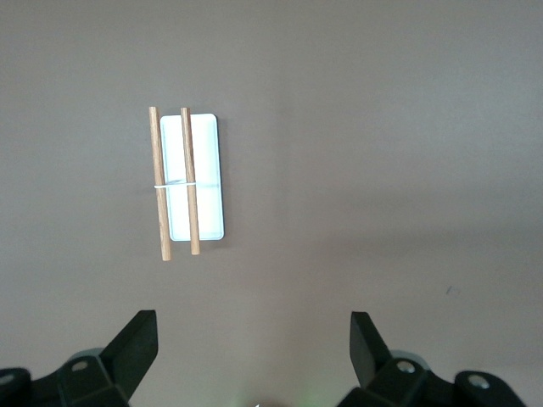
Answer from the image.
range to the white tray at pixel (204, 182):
0.64 m
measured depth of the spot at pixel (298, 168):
0.63 m
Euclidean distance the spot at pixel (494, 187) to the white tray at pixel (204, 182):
0.56 m
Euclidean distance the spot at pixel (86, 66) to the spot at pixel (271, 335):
0.64 m
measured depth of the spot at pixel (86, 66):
0.62 m
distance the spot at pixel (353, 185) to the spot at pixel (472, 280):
0.31 m
